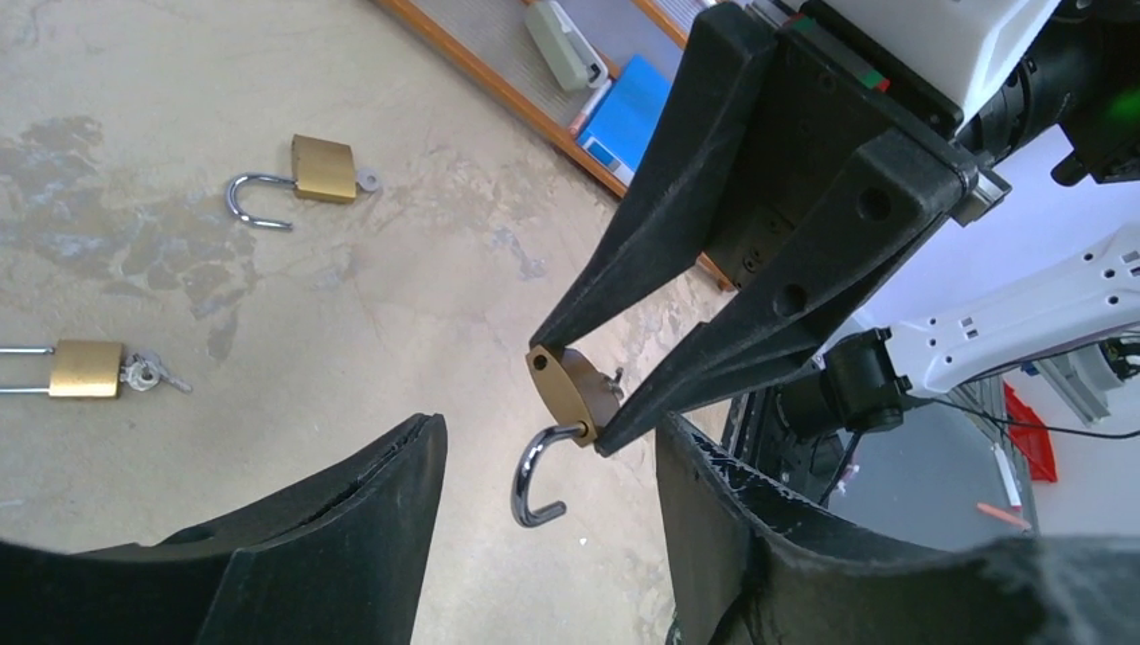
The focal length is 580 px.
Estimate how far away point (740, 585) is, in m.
0.073
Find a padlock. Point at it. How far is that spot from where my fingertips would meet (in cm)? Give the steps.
Where the fingertips would meet: at (548, 426), depth: about 14.8 cm
Padlock: at (89, 359), depth: about 29.2 cm
Forward = object depth - fingertip depth = 29.2 - 14.8 = 14.4 cm
Right of the fingertips: about -24.2 cm
Down from the fingertips: about -0.9 cm
Total distance = sqrt(forward^2 + right^2 + down^2) = sqrt(14.4^2 + (-24.2)^2 + (-0.9)^2) = 28.2 cm
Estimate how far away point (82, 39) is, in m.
0.368
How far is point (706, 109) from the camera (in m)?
0.155
